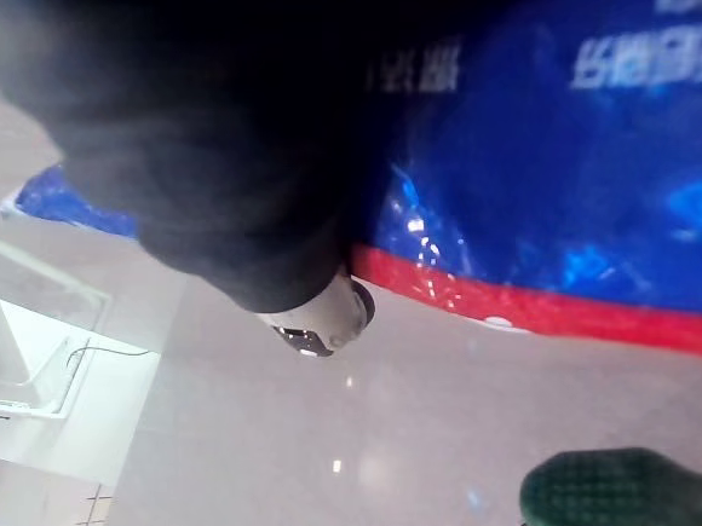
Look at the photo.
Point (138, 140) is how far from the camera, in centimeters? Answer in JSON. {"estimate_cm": 5.6}
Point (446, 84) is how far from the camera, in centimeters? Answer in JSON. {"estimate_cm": 6.5}
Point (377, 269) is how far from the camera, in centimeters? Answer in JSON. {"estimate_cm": 8.7}
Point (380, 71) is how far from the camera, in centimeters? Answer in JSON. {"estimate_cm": 6.8}
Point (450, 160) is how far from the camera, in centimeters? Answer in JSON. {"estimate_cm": 6.8}
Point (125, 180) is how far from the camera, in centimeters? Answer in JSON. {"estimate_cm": 6.2}
